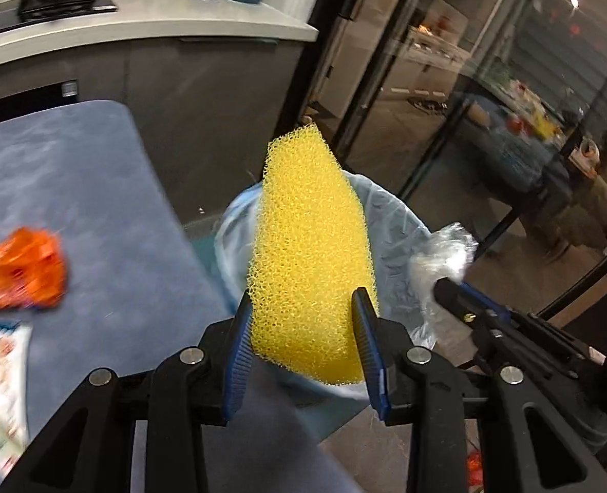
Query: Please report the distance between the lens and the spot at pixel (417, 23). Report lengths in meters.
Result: Depth: 0.616 m.
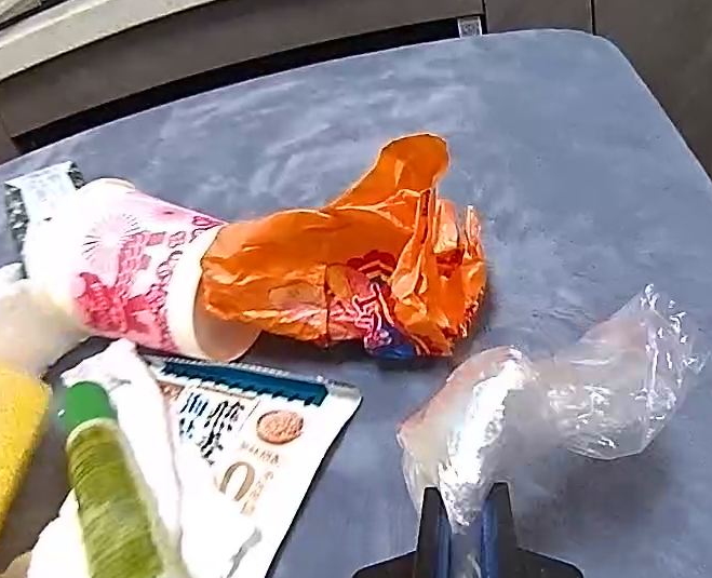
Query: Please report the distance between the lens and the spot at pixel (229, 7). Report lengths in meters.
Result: Depth: 0.677 m.
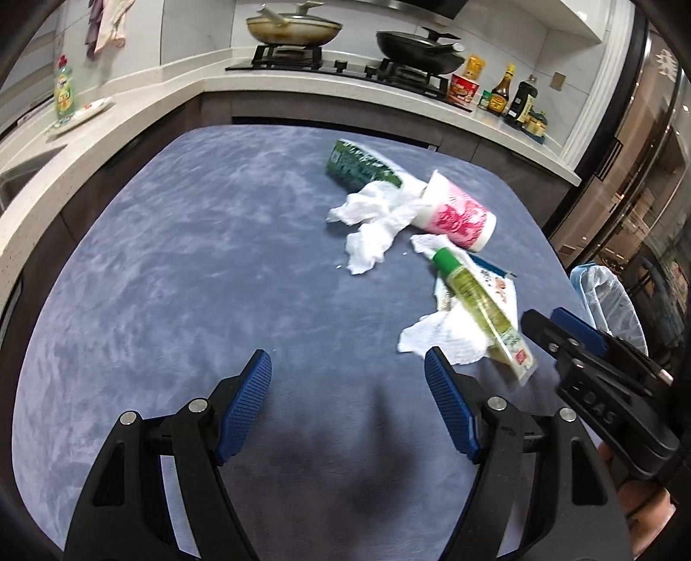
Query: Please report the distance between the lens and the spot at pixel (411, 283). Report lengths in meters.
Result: Depth: 0.242 m.
